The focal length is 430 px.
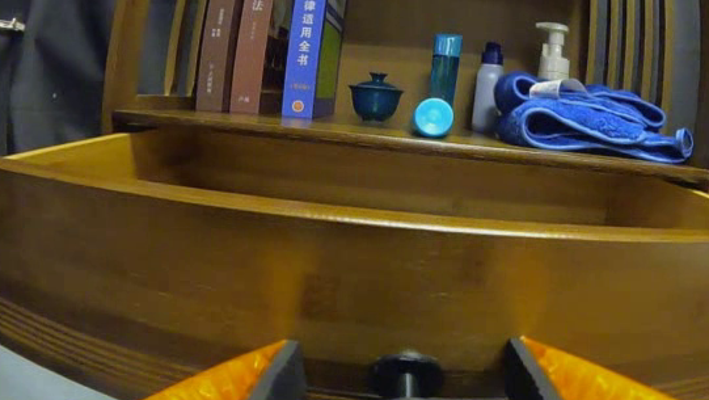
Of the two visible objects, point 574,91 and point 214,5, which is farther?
point 214,5

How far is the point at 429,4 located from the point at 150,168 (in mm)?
498

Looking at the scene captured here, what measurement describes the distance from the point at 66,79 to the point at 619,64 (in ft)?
4.279

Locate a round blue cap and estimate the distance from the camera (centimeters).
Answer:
(434,117), 34.5 centimeters

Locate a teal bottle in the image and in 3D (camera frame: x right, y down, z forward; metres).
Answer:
(446, 66), at (0.116, -0.198, 0.520)

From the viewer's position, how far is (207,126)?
0.321m

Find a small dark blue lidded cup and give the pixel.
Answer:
(374, 97)

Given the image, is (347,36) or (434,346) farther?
(347,36)

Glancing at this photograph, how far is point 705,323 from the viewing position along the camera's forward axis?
0.134 m

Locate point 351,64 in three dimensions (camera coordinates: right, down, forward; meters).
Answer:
(-0.008, -0.239, 0.637)

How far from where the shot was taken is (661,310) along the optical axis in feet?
0.438

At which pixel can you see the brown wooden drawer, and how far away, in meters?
[400, 274], 0.138 meters

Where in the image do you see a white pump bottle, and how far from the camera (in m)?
[553,51], 0.502 m

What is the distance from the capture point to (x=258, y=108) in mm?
494

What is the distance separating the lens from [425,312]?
141 mm

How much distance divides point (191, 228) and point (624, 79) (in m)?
0.523

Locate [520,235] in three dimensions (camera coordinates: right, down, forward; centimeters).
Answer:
(5.3, 1.4, 13.0)

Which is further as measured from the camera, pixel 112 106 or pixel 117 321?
pixel 112 106

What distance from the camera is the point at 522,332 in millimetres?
140

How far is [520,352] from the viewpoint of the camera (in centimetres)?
12.9

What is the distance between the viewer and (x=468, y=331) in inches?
5.58

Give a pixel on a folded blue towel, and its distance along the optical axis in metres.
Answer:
(590,123), 0.321 metres

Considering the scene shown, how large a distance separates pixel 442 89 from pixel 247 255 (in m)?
0.462
